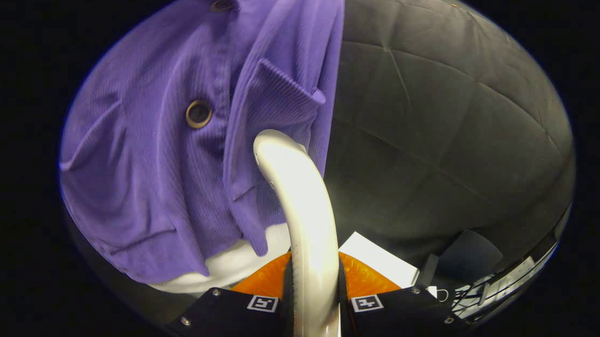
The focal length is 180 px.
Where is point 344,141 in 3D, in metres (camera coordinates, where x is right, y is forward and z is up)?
(0.162, 0.632, 0.117)

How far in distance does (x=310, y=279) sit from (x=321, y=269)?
1.0 cm

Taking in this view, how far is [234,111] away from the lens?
10.9 centimetres

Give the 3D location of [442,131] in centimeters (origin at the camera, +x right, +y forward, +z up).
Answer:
(42.1, 39.2, 13.7)

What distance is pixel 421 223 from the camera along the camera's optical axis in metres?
0.514

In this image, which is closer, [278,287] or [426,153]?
[278,287]

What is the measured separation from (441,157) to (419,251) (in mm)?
460

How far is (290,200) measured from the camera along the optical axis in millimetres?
115

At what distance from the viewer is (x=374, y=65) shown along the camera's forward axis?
0.463 m

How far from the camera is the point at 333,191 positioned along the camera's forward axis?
2.396ft

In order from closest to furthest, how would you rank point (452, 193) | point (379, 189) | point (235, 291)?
point (235, 291)
point (452, 193)
point (379, 189)

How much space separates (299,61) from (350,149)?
21.17 inches

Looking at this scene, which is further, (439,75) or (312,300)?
(439,75)

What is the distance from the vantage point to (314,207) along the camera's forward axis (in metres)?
0.112

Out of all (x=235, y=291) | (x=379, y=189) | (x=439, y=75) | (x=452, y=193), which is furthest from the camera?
(x=379, y=189)

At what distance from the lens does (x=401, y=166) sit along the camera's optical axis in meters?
0.518

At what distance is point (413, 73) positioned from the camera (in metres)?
0.390

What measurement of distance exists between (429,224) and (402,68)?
64.0cm

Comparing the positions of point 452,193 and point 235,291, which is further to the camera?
point 452,193

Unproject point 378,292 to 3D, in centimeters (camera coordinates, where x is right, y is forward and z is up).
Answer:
(4.0, 6.5, -7.6)

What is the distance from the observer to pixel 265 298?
0.062 m

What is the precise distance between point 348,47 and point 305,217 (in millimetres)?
696

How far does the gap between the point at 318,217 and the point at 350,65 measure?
2.101ft
